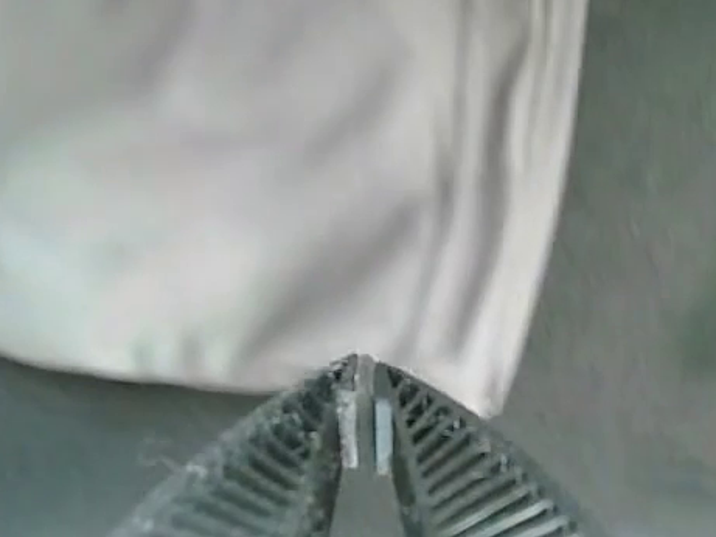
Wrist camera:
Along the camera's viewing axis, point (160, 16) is 20.7 centimeters out.
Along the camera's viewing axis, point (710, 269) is 20.8 centimeters out.
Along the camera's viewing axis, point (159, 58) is 20.9 centimeters out.
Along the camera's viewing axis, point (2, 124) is 21.5 centimeters out.
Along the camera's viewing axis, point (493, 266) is 20.9 centimeters out.
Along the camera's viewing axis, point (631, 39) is 20.0 centimeters out.
